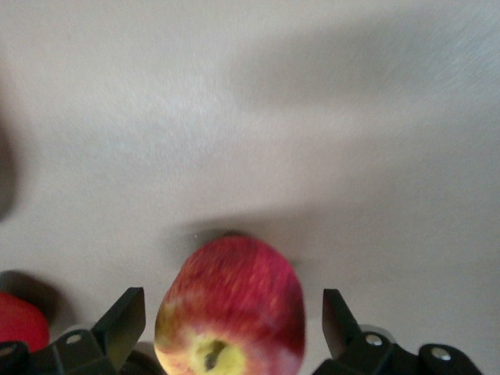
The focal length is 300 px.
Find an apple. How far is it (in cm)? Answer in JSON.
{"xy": [231, 316], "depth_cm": 11.5}
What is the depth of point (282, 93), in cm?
15.0
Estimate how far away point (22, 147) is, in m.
0.18
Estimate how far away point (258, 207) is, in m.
0.17
